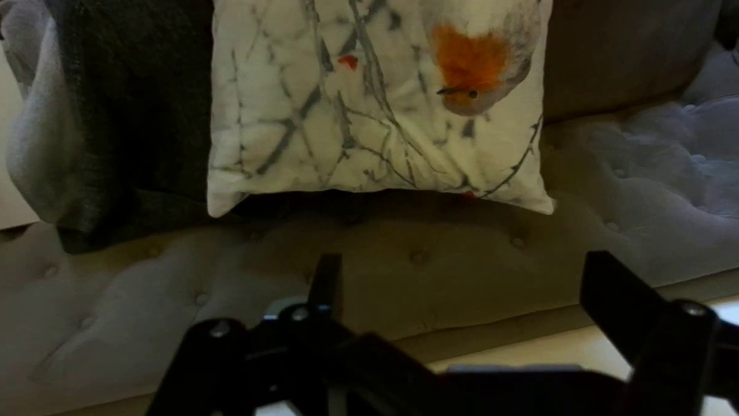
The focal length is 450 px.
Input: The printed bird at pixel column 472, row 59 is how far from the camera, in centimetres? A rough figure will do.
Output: 50 cm
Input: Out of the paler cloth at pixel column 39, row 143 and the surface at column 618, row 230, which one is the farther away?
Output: the surface at column 618, row 230
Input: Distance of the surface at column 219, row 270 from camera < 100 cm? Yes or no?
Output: yes
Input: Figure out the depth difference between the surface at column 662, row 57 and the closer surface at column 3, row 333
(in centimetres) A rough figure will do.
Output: 18 cm
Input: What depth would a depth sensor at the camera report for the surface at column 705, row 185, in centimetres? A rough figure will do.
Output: 73 cm
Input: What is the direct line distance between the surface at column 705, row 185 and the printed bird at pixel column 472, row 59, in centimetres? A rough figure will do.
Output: 51 cm
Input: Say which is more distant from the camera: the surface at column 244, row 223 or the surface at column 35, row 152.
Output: the surface at column 244, row 223
